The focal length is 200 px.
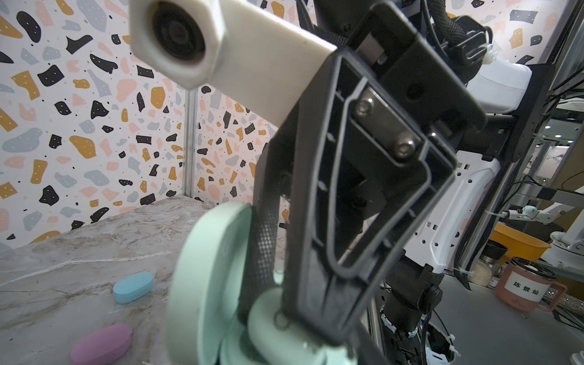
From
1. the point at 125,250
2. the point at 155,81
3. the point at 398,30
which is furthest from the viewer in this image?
the point at 155,81

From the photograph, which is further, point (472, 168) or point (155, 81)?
point (155, 81)

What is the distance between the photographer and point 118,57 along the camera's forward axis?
0.522m

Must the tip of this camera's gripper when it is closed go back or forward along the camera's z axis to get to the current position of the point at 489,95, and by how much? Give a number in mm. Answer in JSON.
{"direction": "forward", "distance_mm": 163}

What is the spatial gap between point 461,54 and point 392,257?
0.184 meters

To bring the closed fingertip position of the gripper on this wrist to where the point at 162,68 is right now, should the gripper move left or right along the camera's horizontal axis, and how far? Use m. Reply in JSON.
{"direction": "left", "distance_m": 0.053}

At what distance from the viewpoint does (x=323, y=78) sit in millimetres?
73

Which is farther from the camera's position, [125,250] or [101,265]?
[125,250]

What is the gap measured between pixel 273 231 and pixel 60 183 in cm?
66.7

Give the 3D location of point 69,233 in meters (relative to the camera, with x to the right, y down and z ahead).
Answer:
(-0.524, 0.089, 0.487)

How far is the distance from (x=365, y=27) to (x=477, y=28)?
15.8cm

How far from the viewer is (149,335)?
0.313 metres

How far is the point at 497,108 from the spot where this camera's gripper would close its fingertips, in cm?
37.3

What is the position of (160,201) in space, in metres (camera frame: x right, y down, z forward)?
(-0.456, 0.029, 0.728)

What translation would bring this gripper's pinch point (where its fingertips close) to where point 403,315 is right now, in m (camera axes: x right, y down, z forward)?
(0.217, 0.163, 0.285)

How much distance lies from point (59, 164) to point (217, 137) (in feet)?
1.447

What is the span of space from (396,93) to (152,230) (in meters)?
0.648

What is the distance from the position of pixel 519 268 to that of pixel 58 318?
1.005m

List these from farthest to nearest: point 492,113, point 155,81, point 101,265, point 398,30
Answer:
1. point 155,81
2. point 101,265
3. point 492,113
4. point 398,30

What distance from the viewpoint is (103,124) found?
1.744 ft

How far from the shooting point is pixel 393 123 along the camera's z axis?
7.7 centimetres

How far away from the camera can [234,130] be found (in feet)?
2.563

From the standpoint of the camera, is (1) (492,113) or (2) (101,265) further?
(2) (101,265)

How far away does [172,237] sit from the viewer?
0.549m

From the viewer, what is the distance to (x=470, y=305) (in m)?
0.532

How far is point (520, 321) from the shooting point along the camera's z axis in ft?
1.686

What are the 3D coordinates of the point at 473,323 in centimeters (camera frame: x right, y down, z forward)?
(43.6, 28.5, 47.6)
